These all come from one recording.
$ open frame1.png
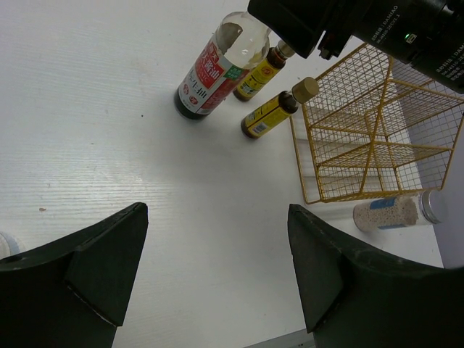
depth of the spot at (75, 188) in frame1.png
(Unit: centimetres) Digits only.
35.4
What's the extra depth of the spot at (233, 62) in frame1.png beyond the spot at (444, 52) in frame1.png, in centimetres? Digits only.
11.5
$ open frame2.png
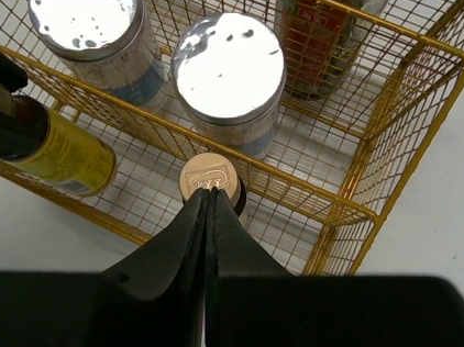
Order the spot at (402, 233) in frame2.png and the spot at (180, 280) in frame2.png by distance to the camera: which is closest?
spot at (180, 280) in frame2.png
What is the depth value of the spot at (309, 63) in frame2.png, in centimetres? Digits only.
27.4
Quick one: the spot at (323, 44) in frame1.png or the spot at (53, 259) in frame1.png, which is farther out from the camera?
spot at (323, 44) in frame1.png
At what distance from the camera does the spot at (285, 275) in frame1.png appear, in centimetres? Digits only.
47.1
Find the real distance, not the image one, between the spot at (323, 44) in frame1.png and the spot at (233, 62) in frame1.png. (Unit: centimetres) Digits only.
11.3
